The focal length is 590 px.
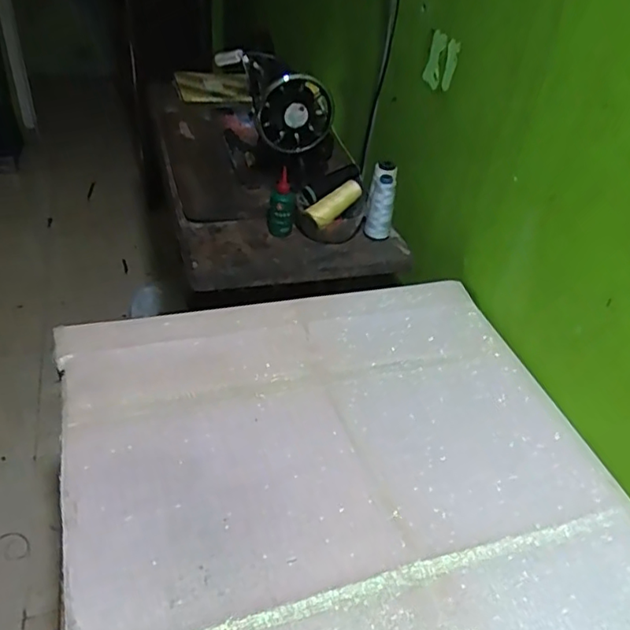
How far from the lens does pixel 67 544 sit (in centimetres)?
56.8

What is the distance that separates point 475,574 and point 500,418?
0.223m

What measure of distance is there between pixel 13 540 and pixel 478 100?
1363mm

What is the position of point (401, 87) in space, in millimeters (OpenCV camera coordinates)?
(169, -446, 1148)

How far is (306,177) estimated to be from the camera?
112.8cm

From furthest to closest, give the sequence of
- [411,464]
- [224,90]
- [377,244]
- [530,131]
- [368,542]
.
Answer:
[224,90]
[377,244]
[530,131]
[411,464]
[368,542]

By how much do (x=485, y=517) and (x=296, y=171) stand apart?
72.7 centimetres

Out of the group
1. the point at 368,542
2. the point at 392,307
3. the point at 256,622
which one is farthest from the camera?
the point at 392,307

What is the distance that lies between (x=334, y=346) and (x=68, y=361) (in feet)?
1.161

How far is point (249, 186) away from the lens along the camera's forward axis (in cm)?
108.9

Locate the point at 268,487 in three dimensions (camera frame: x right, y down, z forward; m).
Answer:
(-0.050, 0.189, 0.639)

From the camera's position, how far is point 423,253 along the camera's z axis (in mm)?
1068

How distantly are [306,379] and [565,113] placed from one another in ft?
1.528

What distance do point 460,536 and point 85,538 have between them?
382 mm

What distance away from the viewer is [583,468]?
27.39 inches

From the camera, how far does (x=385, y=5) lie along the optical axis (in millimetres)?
1122

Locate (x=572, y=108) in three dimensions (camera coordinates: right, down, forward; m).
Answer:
(0.312, -0.251, 0.711)

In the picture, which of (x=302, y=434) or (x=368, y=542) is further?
(x=302, y=434)

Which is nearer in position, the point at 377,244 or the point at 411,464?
the point at 411,464

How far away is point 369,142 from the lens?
4.047 feet

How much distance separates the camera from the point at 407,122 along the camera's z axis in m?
1.154

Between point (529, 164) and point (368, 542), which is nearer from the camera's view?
point (368, 542)

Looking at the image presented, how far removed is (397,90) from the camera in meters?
1.152
